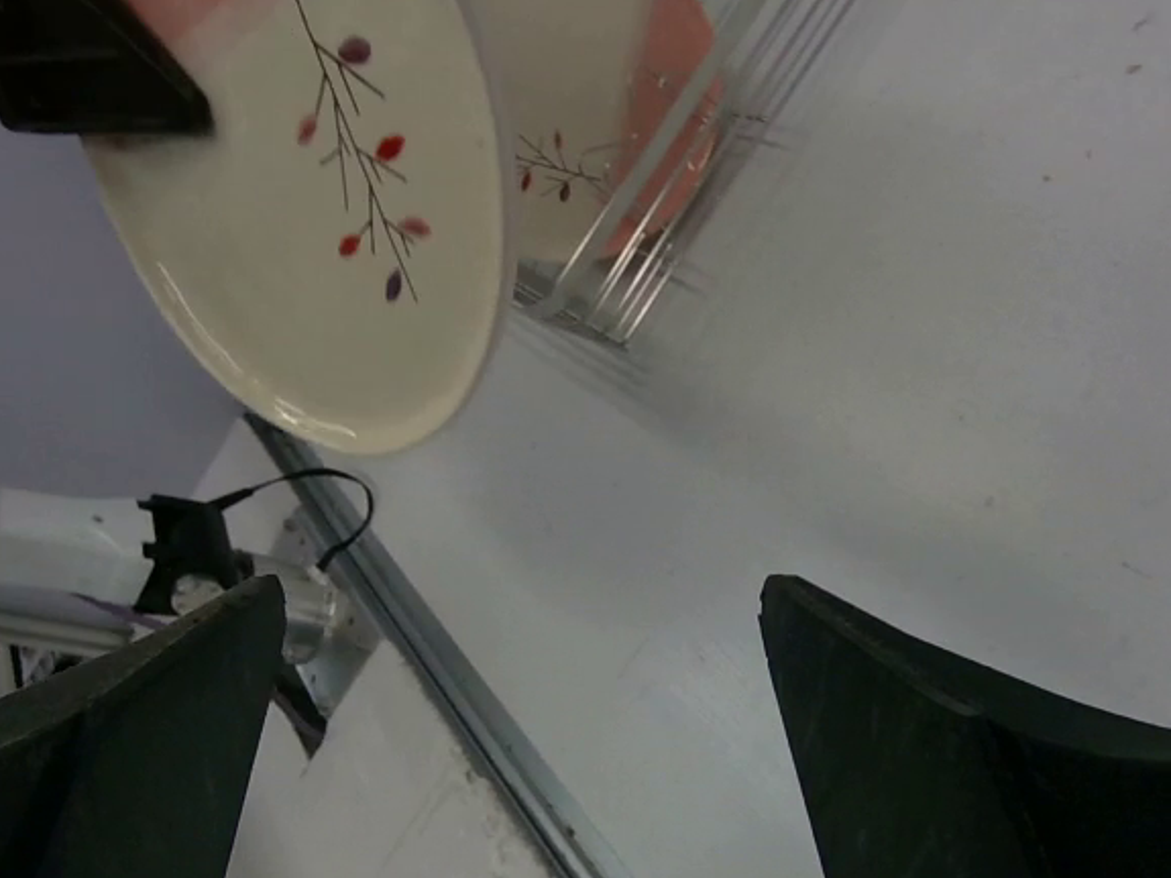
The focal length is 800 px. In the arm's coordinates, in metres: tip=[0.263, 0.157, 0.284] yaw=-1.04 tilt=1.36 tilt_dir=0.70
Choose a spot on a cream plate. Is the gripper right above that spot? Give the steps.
Cream plate: at (322, 249)
Where the gripper would land: (947, 743)
Offset right in the image ≈ -0.094 m
Offset up in the image ≈ 0.144 m
Image right, in the arm's axes = (cos(yaw), sin(yaw)) = (cos(-1.04), sin(-1.04)) = (0.506, -0.862)
Image up, in the arm's axes = (-sin(yaw), cos(yaw)) = (0.862, 0.506)
Move = offset right × image right + offset up × image up = -0.094 × (0.506, -0.862) + 0.144 × (0.862, 0.506) = (0.077, 0.154) m
Goal = tip + move = (0.263, 0.157) + (0.077, 0.154) = (0.340, 0.311) m
Length of the move = √(0.077² + 0.154²) = 0.172 m
Lined up (within 0.02 m)? 0.172 ≥ 0.02, so no
